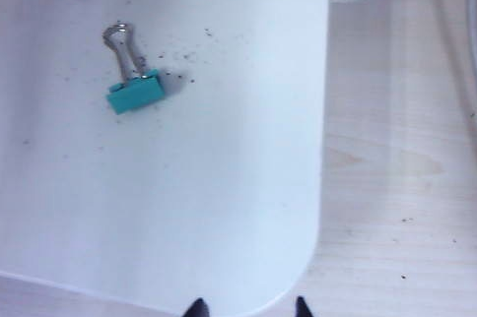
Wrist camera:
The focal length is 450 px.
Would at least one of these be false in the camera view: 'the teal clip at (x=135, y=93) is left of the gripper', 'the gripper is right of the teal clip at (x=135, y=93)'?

no

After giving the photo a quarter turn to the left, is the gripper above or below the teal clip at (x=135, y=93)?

above

